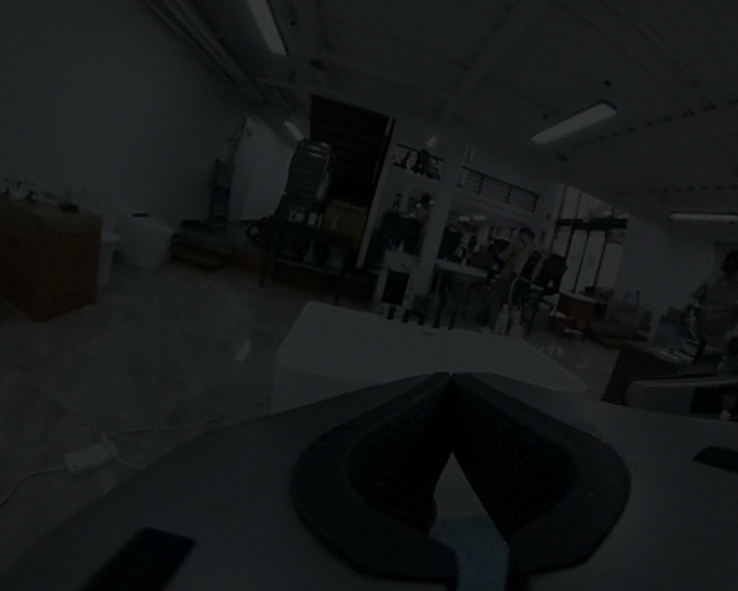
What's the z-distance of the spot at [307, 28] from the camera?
~1.91m.
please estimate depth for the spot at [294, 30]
~2.20m.
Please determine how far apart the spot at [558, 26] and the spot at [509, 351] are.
~2.35m.
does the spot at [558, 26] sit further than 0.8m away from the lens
Yep.
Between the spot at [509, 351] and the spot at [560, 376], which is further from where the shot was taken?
The spot at [509, 351].
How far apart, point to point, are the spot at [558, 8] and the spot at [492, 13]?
~0.52m.
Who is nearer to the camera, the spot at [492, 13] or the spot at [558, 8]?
The spot at [558, 8].
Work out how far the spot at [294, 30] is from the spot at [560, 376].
~3.89m.
